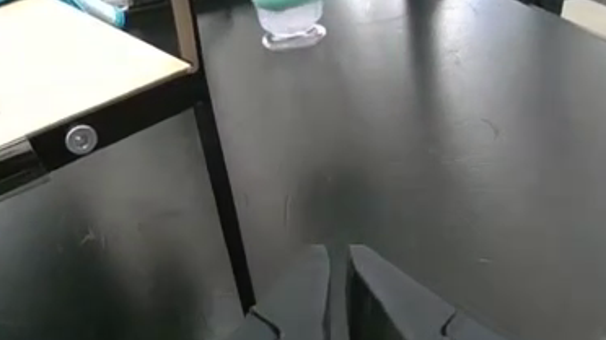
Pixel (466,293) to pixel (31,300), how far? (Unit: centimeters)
Roughly 22.5cm.
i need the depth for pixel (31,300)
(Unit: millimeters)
Roughly 278mm.
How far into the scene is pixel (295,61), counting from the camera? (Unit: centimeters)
Roughly 49.1cm.
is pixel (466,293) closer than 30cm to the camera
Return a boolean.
True
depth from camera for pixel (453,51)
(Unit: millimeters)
Roughly 465mm.
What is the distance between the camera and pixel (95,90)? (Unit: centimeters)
Roughly 13.7cm.
